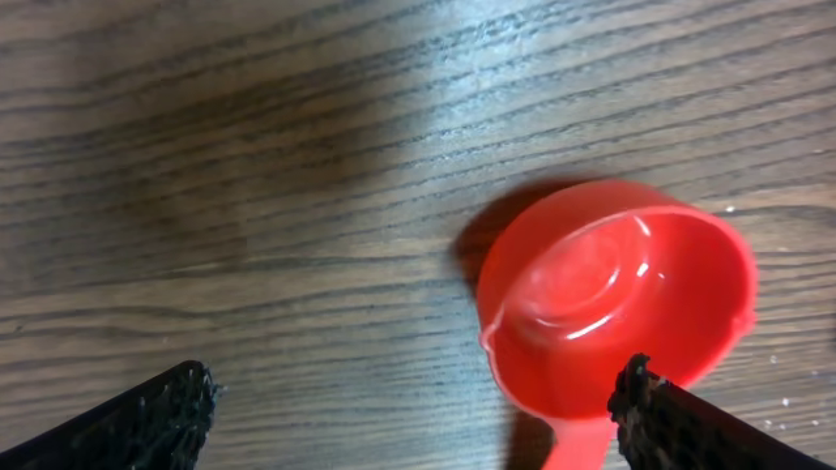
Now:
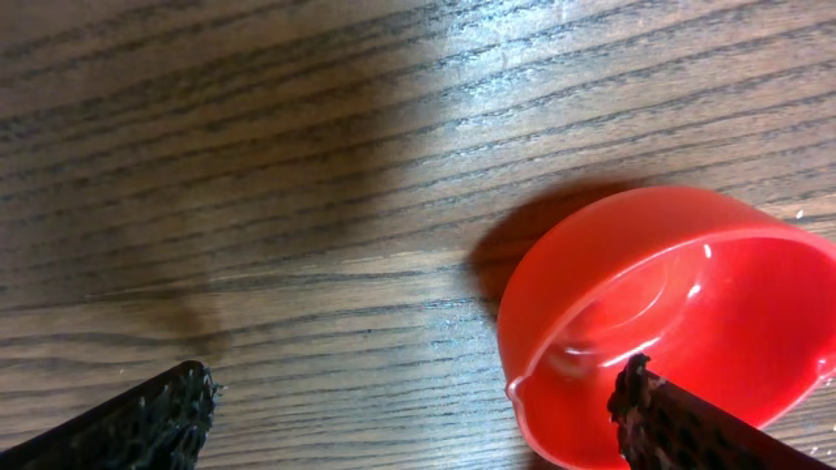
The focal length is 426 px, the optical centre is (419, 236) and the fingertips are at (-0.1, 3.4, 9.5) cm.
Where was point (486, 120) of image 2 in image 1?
[465, 131]
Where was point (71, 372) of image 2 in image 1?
[124, 340]
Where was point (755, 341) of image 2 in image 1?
[690, 312]
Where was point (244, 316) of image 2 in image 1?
[268, 293]
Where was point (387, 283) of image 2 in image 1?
[387, 266]
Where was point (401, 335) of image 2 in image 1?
[399, 310]
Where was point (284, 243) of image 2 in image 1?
[302, 231]
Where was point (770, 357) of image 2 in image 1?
[701, 324]
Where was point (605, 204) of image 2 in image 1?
[559, 194]
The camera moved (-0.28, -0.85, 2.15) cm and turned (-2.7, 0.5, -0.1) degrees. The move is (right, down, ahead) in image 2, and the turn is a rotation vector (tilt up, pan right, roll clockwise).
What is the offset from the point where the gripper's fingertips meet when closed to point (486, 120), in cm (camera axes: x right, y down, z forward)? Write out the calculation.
In image 1: (465, 131)
Lens distortion: small
With the camera's turn undone = (465, 131) rotated by (2.7, -0.5, 0.1) degrees = (462, 110)
Shift in x = 462 - 486 = -24 px
Pixels from centre = 462 - 419 = 43 px
Depth = (focal length · move right - pixels from centre · move ahead) / shift = (426 · (-0.28) - 43 · 2.15) / (-24) = (-119.28 - 92.45) / (-24) = -211.73 / (-24) = 8.8 cm
Right of the camera = (x - centre x) · depth / focal length = (486 - 419) · 8.8 / 426 = 1.4 cm
Down from the camera = (y - centre y) · depth / focal length = (120 - 236) · 8.8 / 426 = -2.4 cm
Offset = (right, down, depth) - fingertips = (1.4, -2.4, 8.8) - (-0.1, 3.4, 9.5) = (1.5, -5.8, -0.7) cm
Would closing now pinch that exact spot? no
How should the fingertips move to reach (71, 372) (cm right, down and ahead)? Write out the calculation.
In image 1: (124, 340)
Lens distortion: small
With the camera's turn undone = (124, 340) rotated by (2.7, -0.5, 0.1) degrees = (121, 319)
Shift in y = 319 - 372 = -53 px
Pixels from centre = 319 - 236 = 83 px
Depth = (focal length · move down - pixels from centre · move ahead) / shift = (426 · (-0.85) - 83 · 2.15) / (-53) = (-362.1 - 178.45) / (-53) = -540.55 / (-53) = 10.2 cm
Right of the camera ≈ -8.5 cm
Down from the camera ≈ 3.3 cm
Offset = (right, down, depth) - fingertips = (-8.5, 3.3, 10.2) - (-0.1, 3.4, 9.5) = (-8.4, -0.1, 0.7) cm
Would closing now pinch that exact spot? no
